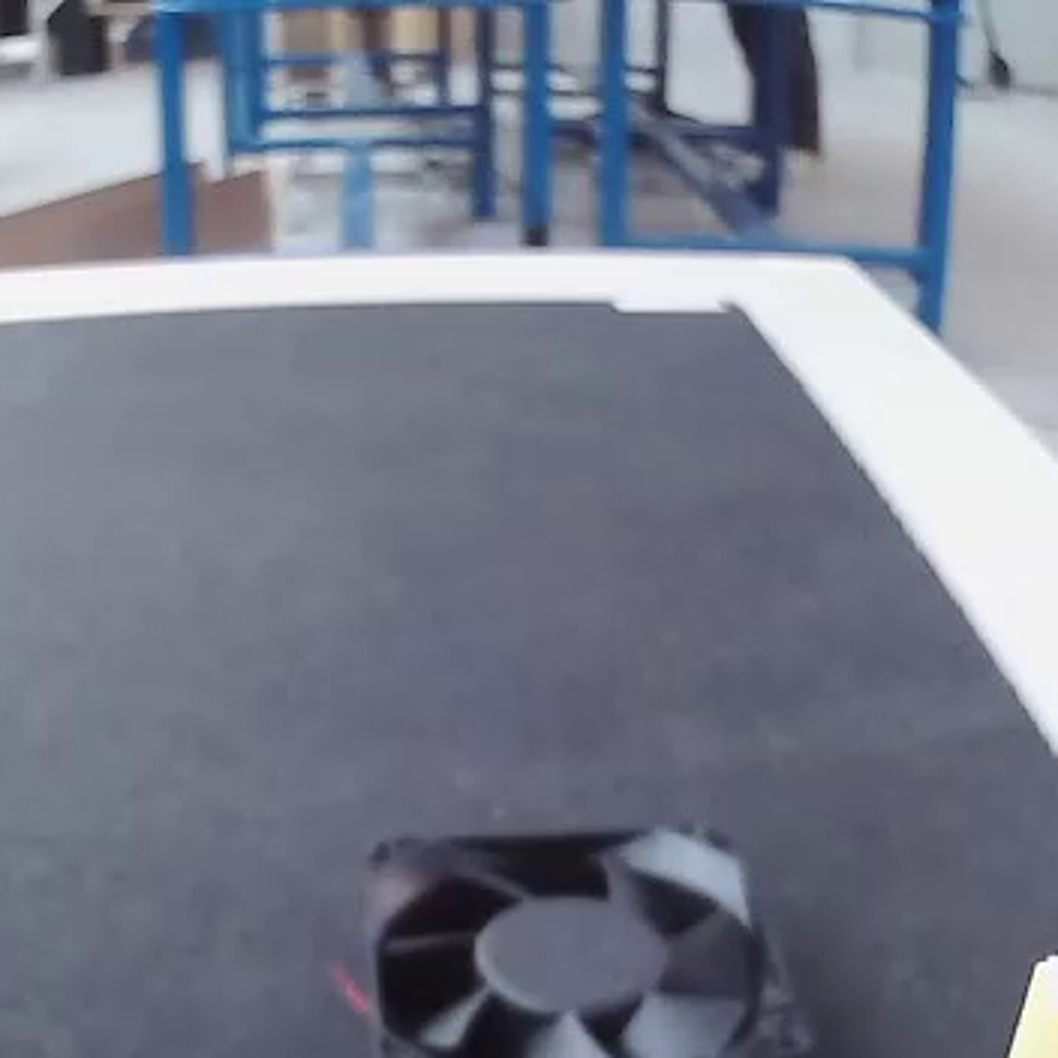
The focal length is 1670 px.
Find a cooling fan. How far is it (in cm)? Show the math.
Position in the image: (581, 996)
Opposite edges: (375, 1016), (789, 988)
Apparent size = √((789 - 375)² + (1016 - 988)²) = 415 px
Real size ≈ 9.2 cm
Distance = focal length · real size / apparent size = 1670 · 9.2 / 415 = 37.0 cm
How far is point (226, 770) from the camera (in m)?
0.501
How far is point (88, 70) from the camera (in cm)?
673.8
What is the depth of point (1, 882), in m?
0.452
